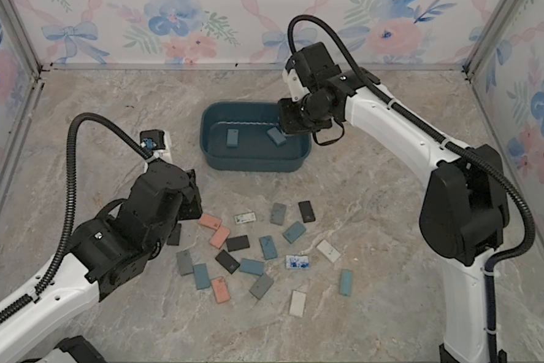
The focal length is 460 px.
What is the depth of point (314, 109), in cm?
79.2
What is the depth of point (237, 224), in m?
0.940
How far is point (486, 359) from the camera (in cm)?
63.6
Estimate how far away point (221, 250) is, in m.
0.908
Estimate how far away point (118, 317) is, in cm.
83.2
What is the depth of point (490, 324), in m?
0.615
